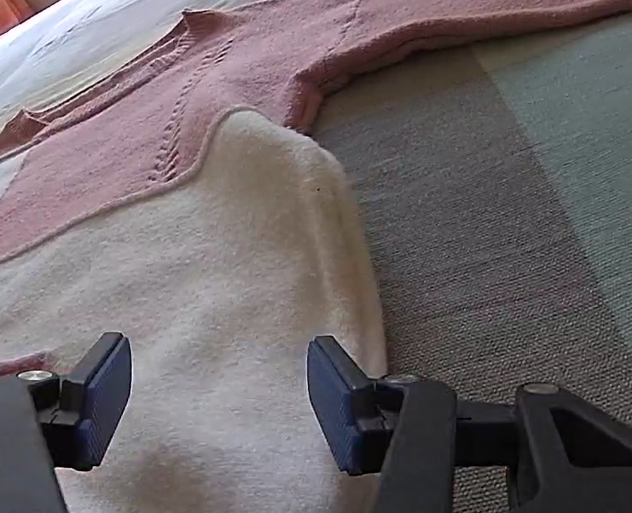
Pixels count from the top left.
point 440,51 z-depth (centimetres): 32
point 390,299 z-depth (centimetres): 21
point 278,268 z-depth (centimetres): 24
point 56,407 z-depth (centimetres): 9
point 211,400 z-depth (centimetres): 20
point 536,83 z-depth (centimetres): 27
